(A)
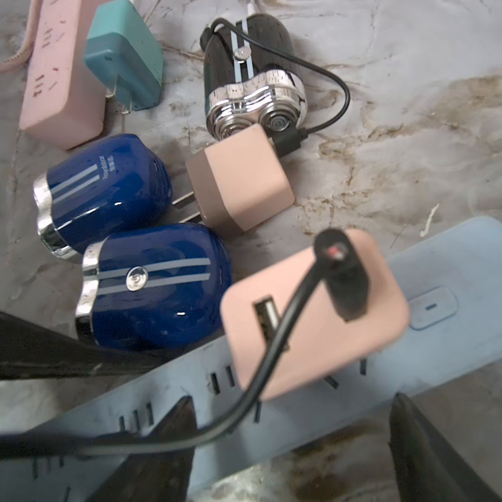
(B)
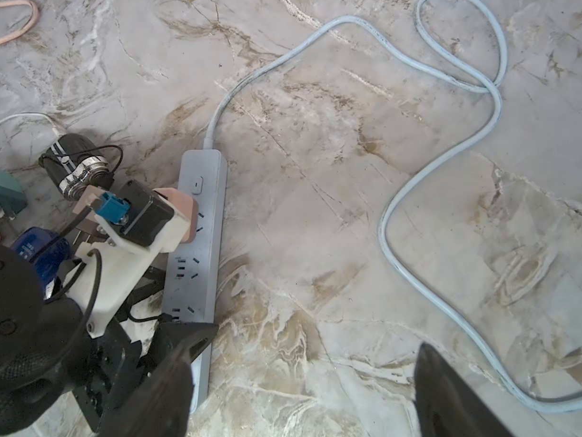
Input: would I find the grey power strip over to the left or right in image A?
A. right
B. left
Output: A
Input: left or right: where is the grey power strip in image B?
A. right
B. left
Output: B
